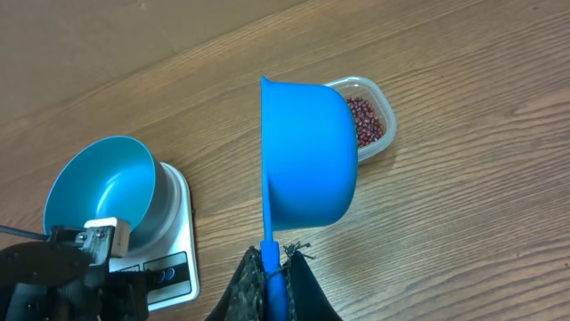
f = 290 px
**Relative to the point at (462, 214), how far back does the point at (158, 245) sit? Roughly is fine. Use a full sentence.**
The distance from the camera to the point at (158, 245) minus the distance to the point at (462, 214) comes out to 0.06 m.

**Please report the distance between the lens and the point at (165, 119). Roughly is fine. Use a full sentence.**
The camera is separated from the point at (165, 119) by 0.54 m.

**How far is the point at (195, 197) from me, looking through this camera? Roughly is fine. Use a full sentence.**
In camera coordinates, the point at (195, 197) has a depth of 0.45 m.

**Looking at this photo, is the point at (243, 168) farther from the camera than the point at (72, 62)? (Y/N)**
N

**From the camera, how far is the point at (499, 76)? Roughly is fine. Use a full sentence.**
The point at (499, 76) lies at roughly 0.42 m from the camera.

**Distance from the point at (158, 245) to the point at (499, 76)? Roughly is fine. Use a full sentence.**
Between the point at (499, 76) and the point at (158, 245), the distance is 0.55 m.

